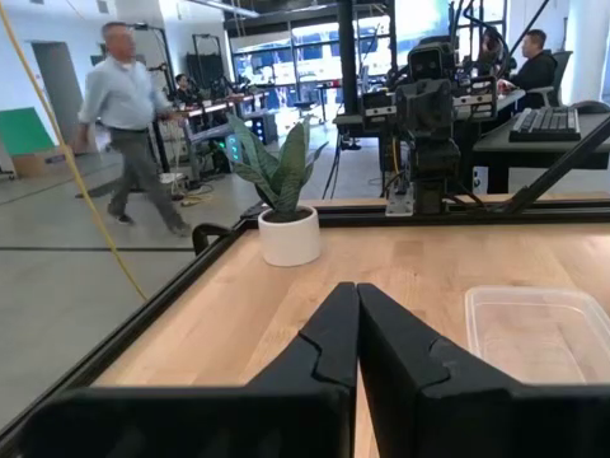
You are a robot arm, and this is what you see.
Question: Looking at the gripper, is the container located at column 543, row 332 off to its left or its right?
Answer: Right

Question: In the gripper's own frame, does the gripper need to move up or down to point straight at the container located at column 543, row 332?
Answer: Down

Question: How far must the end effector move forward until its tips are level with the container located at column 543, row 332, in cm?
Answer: 26.6 centimetres

